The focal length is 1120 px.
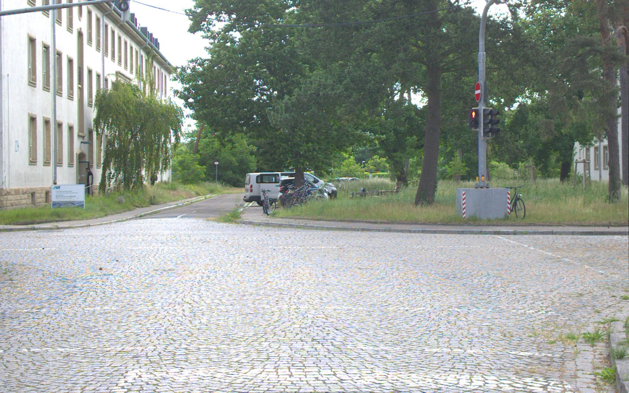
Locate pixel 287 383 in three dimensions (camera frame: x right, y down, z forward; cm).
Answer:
(-18, 140, 827)

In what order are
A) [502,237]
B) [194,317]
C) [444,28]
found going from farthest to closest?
[444,28], [502,237], [194,317]

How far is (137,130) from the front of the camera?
65.3 m

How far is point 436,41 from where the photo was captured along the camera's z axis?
38.1 metres

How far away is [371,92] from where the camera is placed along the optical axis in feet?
136

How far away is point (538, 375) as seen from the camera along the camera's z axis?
349 inches

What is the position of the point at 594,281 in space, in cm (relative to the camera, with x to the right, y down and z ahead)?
(414, 130, 1647)

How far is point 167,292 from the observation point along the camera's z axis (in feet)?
47.2

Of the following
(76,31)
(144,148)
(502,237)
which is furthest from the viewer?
(144,148)

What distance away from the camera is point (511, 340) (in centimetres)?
1060

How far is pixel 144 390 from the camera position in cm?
776

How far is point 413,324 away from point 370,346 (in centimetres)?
152

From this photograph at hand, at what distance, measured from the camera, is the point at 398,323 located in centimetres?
1161

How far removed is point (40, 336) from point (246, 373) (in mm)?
2877

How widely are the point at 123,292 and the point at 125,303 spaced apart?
138cm

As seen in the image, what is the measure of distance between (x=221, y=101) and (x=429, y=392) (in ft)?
152

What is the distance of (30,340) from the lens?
1039 centimetres

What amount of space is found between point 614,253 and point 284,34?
31.4m

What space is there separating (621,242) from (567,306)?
1222 cm

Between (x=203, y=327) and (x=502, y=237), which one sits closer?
(x=203, y=327)

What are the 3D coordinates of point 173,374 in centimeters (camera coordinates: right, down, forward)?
(-105, 136, 846)

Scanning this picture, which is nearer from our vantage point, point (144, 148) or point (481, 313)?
point (481, 313)

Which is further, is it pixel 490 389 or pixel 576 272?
pixel 576 272
